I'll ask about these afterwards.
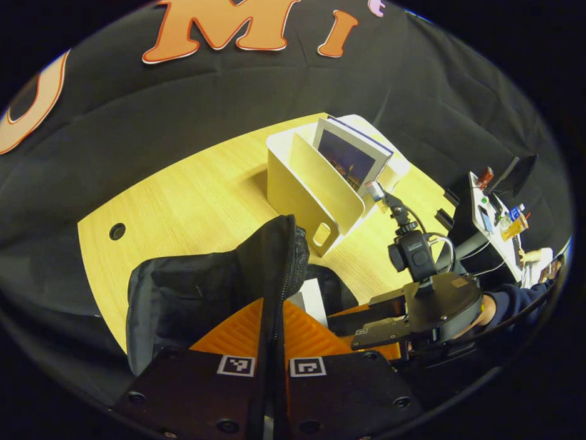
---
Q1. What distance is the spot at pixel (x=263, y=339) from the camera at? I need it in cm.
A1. 8.2

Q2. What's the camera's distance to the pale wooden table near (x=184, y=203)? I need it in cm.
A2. 47.4

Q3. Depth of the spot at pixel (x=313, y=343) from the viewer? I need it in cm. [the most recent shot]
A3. 8.0

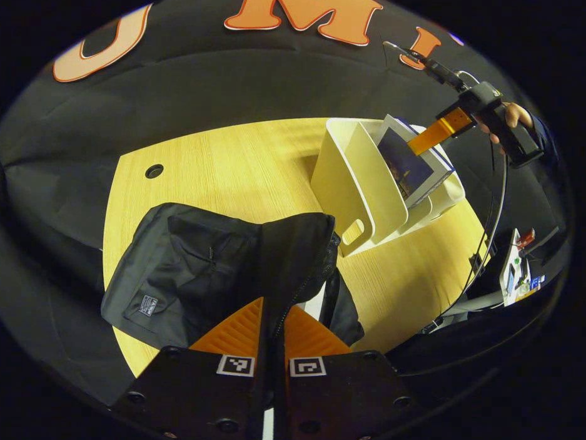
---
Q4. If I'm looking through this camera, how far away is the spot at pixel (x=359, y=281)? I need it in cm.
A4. 39.1

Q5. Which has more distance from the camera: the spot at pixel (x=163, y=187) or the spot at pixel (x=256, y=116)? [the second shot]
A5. spot at pixel (x=256, y=116)

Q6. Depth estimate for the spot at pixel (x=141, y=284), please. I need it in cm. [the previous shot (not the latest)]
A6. 27.2

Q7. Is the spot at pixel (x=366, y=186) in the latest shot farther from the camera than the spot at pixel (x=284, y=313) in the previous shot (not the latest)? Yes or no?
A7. yes

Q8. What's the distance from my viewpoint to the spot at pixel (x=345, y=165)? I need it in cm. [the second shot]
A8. 32.7

